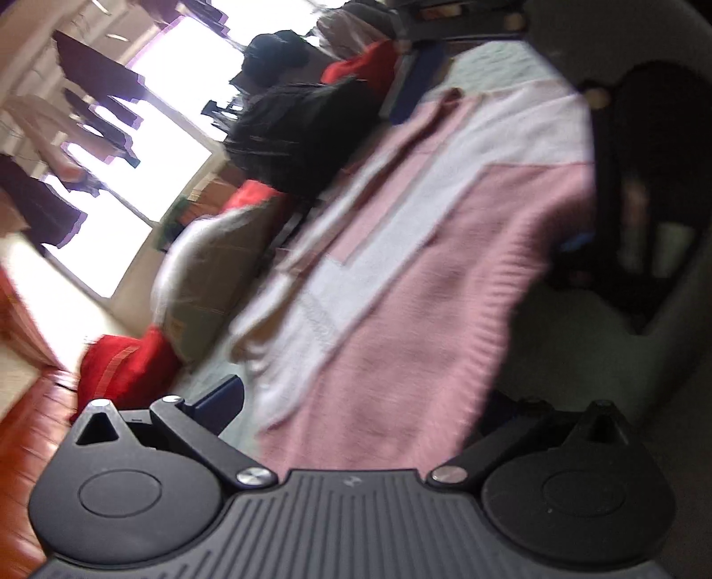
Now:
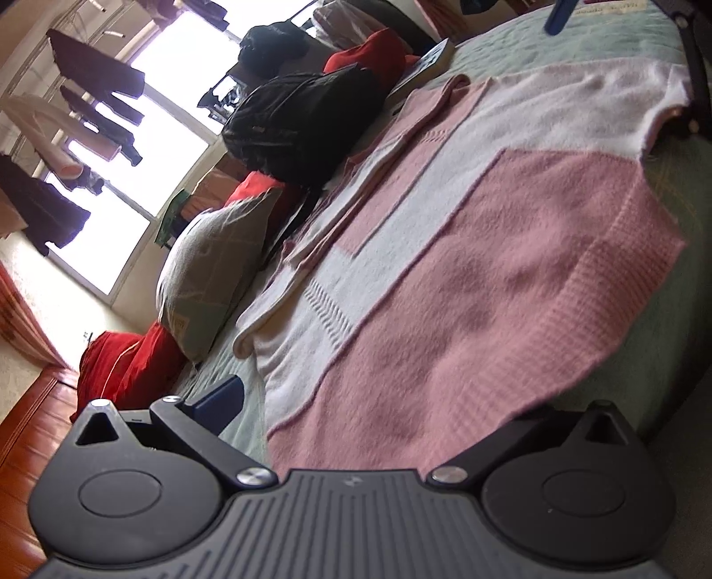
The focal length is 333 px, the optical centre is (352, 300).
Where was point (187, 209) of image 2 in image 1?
[186, 215]
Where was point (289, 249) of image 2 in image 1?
[282, 257]
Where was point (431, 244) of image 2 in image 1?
[416, 255]
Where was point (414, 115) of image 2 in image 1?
[407, 128]
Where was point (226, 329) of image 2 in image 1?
[219, 335]
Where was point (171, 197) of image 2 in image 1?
[173, 204]
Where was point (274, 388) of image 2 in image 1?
[266, 390]
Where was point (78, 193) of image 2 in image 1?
[76, 194]
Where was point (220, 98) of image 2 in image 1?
[223, 106]
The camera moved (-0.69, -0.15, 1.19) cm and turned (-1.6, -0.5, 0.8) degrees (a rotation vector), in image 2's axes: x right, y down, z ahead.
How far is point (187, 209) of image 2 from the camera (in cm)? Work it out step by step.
Same point in image 1: (186, 215)
Lens distortion: too large to triangulate
Estimated depth ≈ 175.0 cm
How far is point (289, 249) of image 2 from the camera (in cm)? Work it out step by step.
Same point in image 1: (282, 257)
Lens distortion: small
With the camera's turn undone = (282, 257) rotated by (1.6, 0.5, -0.8) degrees = (284, 249)
Shift in x = 284 − 289 = -5 px, too small to triangulate
Estimated depth ≈ 55.9 cm
